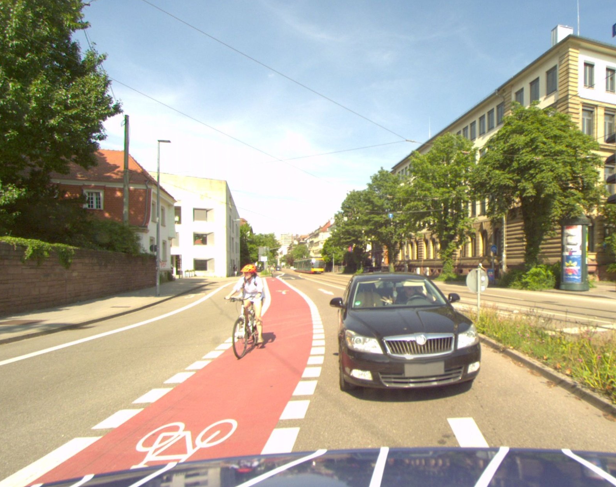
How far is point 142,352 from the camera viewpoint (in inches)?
327

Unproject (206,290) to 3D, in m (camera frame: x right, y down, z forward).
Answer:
(-6.89, 3.53, 27.95)

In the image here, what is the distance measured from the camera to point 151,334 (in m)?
10.7

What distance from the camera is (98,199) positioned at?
101 ft

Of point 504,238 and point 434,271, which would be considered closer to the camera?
point 504,238

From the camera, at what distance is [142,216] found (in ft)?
101

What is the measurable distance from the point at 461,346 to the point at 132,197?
102ft

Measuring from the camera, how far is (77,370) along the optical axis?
23.0 ft

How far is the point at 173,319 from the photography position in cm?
1352

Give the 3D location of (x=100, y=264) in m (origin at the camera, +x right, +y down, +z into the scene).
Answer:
(-9.85, 1.16, 20.39)

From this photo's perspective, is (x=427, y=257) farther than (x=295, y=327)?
Yes

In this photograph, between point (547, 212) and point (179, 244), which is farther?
point (179, 244)

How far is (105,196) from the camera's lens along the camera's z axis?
101ft

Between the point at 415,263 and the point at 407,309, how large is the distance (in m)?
51.4

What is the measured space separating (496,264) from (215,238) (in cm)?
3746

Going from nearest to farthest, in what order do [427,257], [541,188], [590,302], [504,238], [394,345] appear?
[394,345] < [590,302] < [541,188] < [504,238] < [427,257]

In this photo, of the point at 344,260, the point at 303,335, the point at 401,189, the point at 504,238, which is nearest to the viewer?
the point at 303,335

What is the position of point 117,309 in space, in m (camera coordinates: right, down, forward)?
(-7.32, 2.76, 16.19)

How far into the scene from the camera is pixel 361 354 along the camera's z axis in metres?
3.62

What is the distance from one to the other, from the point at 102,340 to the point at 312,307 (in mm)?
7128

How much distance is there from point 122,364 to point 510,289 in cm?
2283

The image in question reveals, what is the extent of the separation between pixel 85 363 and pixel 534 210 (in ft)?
80.7

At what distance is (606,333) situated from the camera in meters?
7.01
